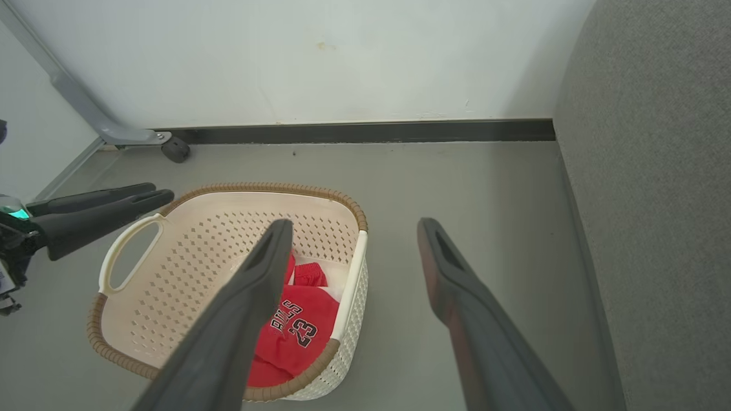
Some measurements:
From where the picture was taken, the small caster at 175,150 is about 72.5cm away.
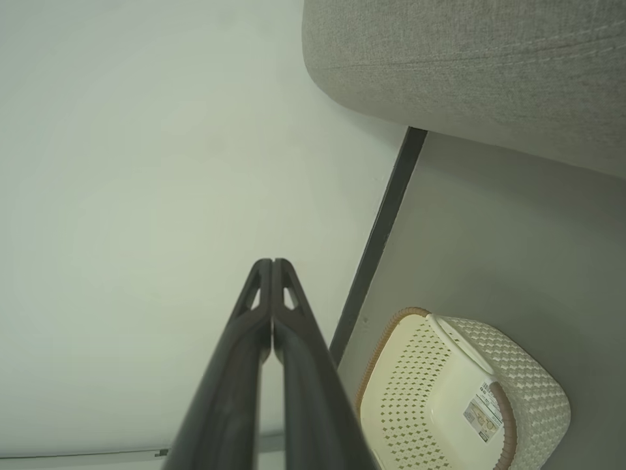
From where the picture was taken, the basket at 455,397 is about 54.6cm away.
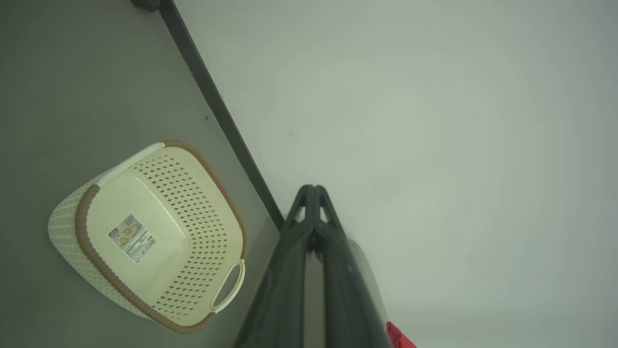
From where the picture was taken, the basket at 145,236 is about 44.9cm away.
